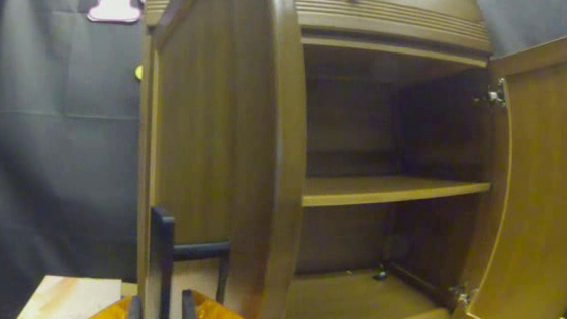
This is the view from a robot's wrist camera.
Question: What's the depth to the spot at pixel (27,235)?
Options: 752 millimeters | 371 millimeters | 1070 millimeters | 528 millimeters
Answer: 752 millimeters

Question: The spot at pixel (345,117) further away than the spot at pixel (369,46)?
Options: Yes | No
Answer: Yes

Question: Distance of the spot at pixel (423,153) from the lens?
Options: 2250 millimeters | 746 millimeters | 1296 millimeters
Answer: 746 millimeters

Question: What distance separates the spot at pixel (346,9) from the camera?
Options: 2467 millimeters | 1376 millimeters | 428 millimeters | 768 millimeters
Answer: 428 millimeters

Question: What distance separates the spot at pixel (278,171) from the camera?
Options: 189 millimeters | 125 millimeters | 288 millimeters | 82 millimeters
Answer: 125 millimeters

Question: Is the spot at pixel (46,27) more distant from the camera than 400 millimeters?
Options: No | Yes
Answer: Yes

Question: How far do you reckon the spot at pixel (27,235) is from the spot at pixel (46,27)?
Options: 1272 millimeters | 810 millimeters
Answer: 810 millimeters

Question: Determine the distance from the spot at pixel (369,46) to the spot at pixel (345,117).
Options: 2789 millimeters | 730 millimeters | 1426 millimeters | 373 millimeters
Answer: 373 millimeters

